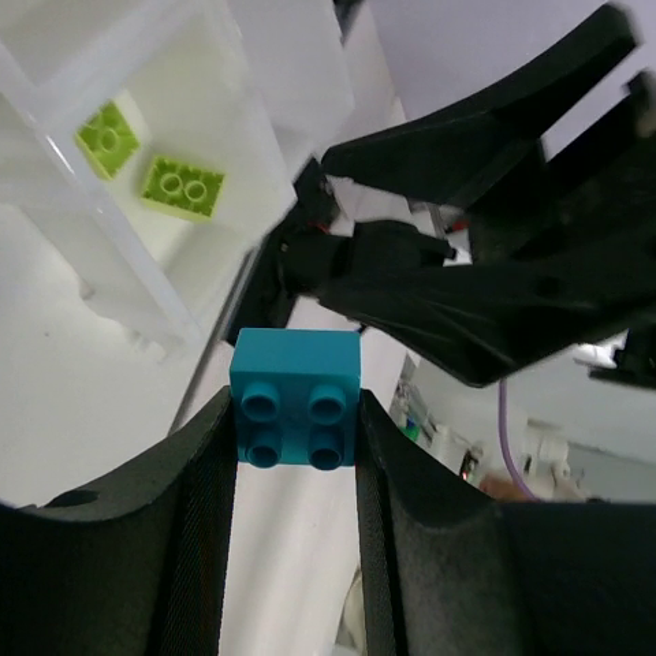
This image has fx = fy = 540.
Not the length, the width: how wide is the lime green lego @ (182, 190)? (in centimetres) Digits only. 4.5
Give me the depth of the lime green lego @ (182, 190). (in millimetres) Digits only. 343
